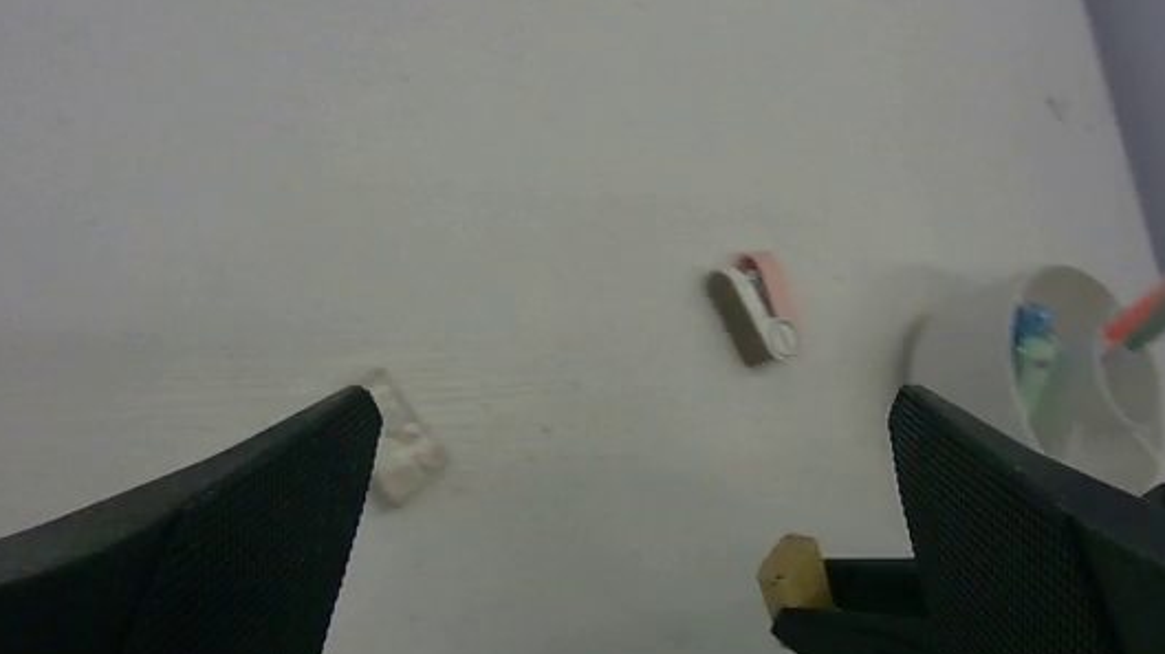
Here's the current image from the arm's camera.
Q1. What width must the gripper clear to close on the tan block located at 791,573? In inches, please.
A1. 0.9 inches

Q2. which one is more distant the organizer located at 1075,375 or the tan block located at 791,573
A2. the organizer

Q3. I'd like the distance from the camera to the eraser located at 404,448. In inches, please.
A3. 14.9 inches

